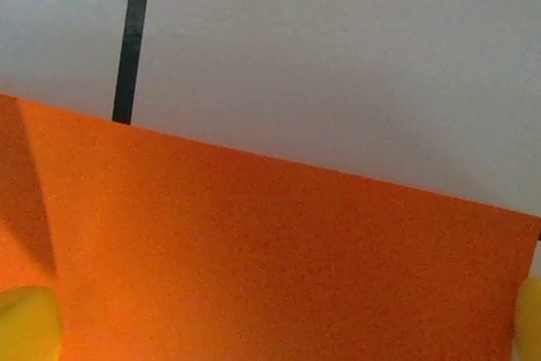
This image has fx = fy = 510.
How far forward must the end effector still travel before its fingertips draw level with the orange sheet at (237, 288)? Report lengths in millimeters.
6 millimetres
